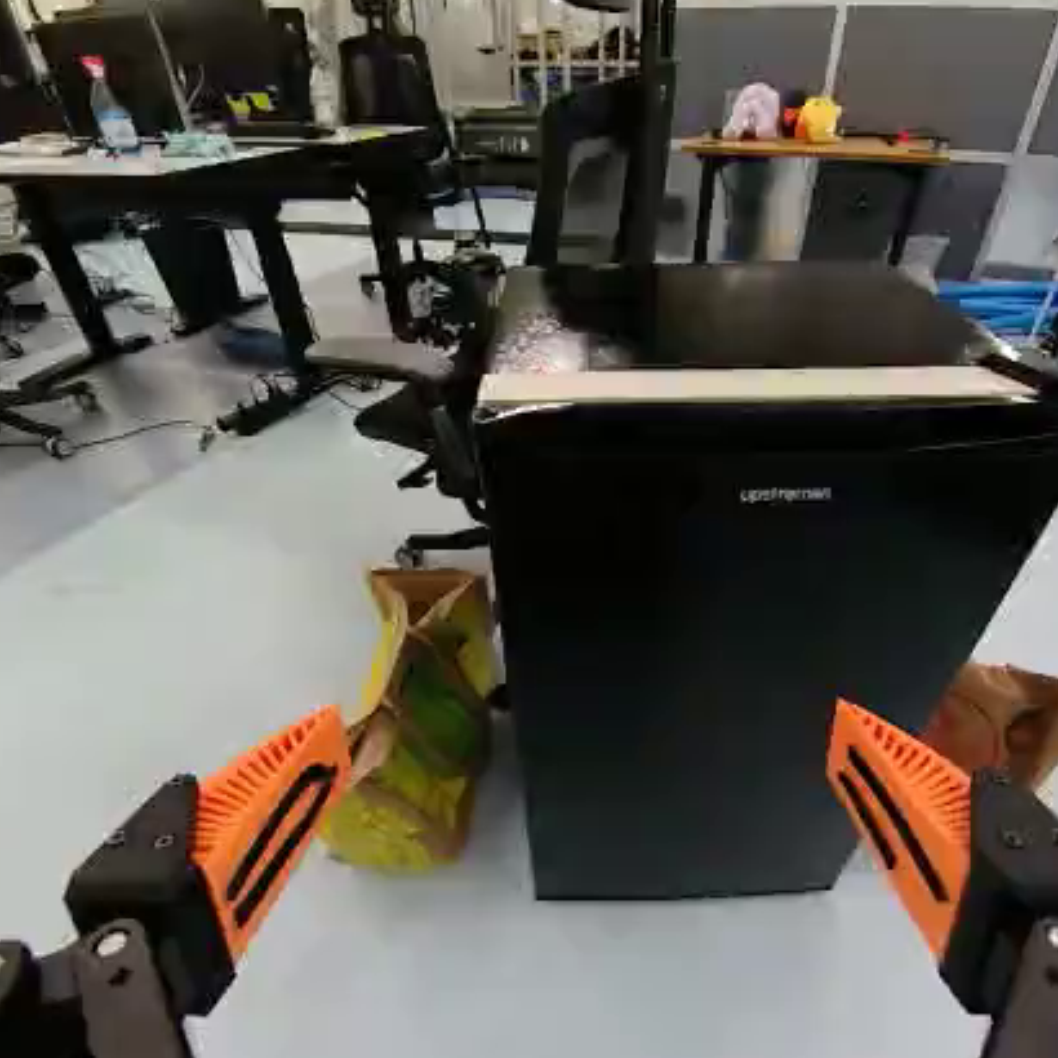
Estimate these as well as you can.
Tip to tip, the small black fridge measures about 84.2 cm.
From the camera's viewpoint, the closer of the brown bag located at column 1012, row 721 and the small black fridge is the small black fridge.
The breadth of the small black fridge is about 44.7 cm.
